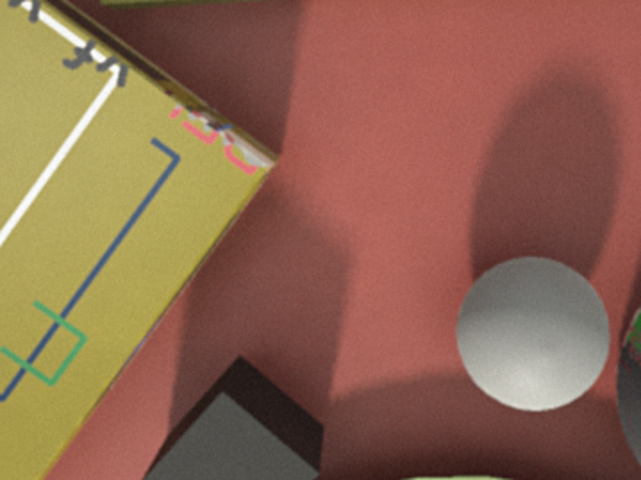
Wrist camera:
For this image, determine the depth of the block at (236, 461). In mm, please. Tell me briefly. Depth: 226 millimetres.
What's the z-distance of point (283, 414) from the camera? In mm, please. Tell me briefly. Estimated at 241 millimetres.
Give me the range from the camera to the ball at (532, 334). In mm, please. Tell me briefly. The camera is 211 millimetres from the ball at (532, 334).
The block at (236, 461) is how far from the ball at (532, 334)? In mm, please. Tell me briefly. Somewhere around 81 millimetres.
